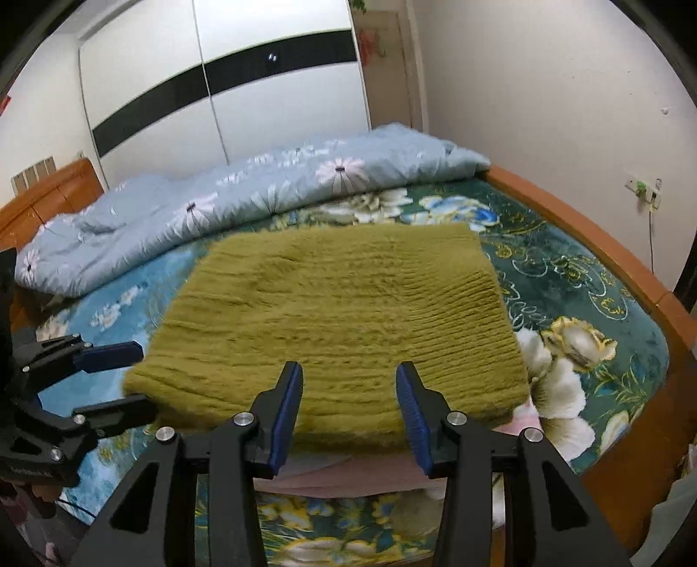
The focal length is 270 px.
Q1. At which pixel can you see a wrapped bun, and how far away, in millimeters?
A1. I can't tell, because I don't see any wrapped bun.

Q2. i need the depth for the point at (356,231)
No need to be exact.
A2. I'd estimate 239 millimeters.

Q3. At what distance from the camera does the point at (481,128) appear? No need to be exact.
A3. It's 1853 millimeters away.

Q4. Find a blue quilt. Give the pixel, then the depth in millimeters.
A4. (262,192), 630 millimeters

